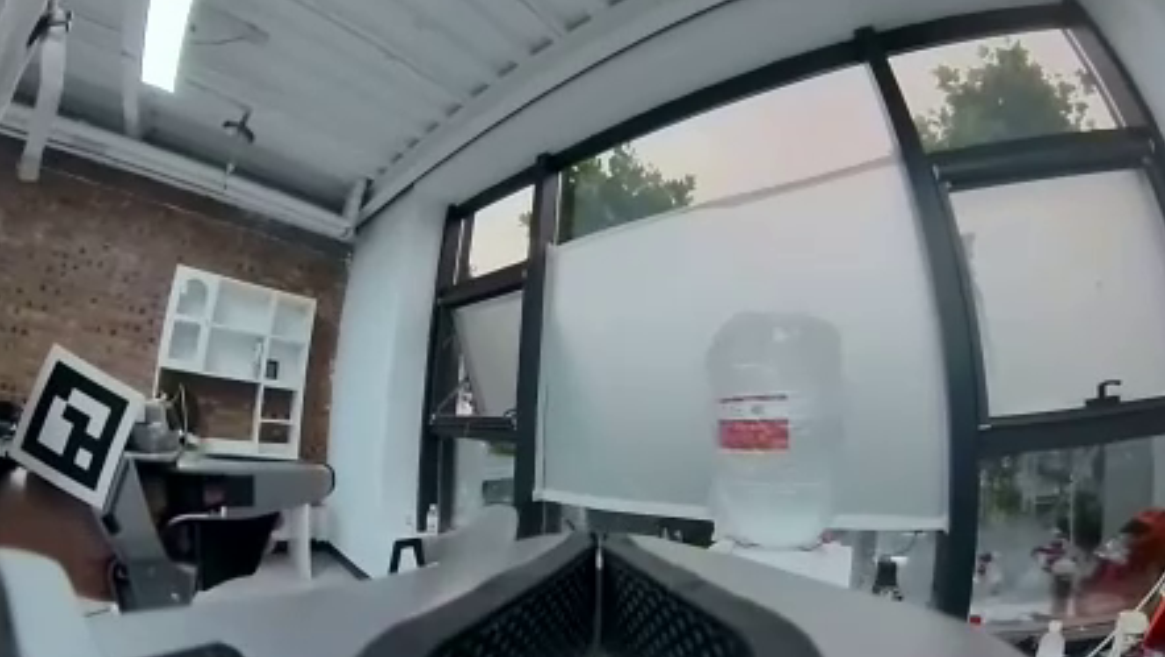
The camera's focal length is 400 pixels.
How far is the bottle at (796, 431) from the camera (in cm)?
74.3
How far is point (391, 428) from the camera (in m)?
2.19
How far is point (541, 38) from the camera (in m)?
1.64
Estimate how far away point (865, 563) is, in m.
1.00
